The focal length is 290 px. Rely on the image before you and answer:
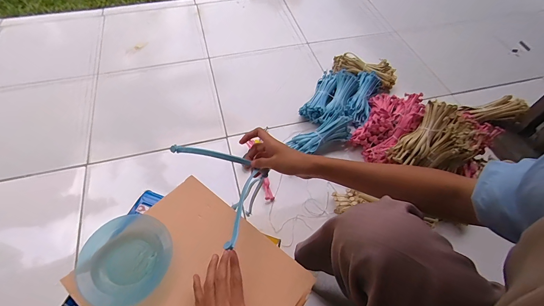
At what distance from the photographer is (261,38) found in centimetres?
133.4

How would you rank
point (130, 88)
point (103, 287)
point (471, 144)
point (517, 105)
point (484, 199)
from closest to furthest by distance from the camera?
point (484, 199) → point (103, 287) → point (471, 144) → point (517, 105) → point (130, 88)

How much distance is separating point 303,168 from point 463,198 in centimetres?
21.6

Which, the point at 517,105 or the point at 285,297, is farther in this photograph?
the point at 517,105

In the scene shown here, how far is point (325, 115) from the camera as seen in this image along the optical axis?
866mm

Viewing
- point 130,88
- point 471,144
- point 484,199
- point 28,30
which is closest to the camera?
point 484,199

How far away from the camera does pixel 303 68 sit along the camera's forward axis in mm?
1127

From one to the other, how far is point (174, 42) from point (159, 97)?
0.434m

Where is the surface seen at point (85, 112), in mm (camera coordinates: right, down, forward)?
(-656, -142, 1028)

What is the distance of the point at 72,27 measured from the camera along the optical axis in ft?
3.962

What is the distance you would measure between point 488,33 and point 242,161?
4.094ft

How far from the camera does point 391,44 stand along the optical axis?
1.226 m

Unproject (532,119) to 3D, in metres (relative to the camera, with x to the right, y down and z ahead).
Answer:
(0.702, -0.091, 0.787)

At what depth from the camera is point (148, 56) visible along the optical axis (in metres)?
1.358

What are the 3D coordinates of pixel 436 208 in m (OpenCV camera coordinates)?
(0.222, 0.075, 0.395)

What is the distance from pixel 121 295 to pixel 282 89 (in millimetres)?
960

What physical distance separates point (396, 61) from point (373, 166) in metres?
1.041

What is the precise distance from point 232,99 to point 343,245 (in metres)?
0.999

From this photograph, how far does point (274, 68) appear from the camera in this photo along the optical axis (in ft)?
3.757

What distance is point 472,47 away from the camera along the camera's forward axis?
121.5 centimetres

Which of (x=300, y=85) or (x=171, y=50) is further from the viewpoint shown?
(x=171, y=50)

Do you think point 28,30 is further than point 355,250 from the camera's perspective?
Yes

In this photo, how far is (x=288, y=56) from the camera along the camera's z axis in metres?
1.108
